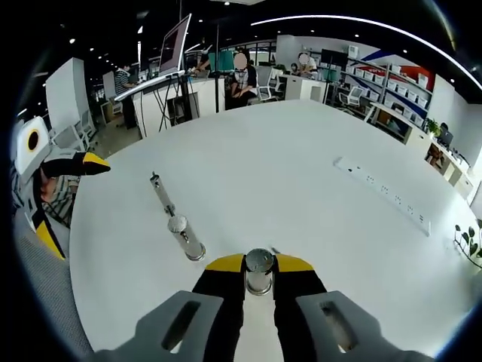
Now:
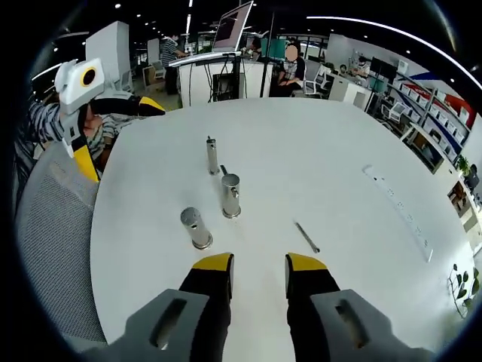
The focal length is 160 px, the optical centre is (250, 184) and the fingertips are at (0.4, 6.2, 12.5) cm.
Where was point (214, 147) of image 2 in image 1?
[159, 184]
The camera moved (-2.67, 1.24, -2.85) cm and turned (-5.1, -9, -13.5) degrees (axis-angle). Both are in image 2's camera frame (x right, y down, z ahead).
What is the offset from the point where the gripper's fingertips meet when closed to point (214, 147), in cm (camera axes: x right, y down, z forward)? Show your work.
Match in image 1: (159, 184)
Lens distortion: too large to triangulate
Depth ~ 22.0 cm
Right of the camera ~ -5.2 cm
Down from the camera ~ -5.3 cm
Offset = (right, down, depth) - fingertips = (-5.2, -5.3, 22.0) - (0.4, 6.2, 12.5) = (-5.6, -11.5, 9.5) cm
Between the fingers? no
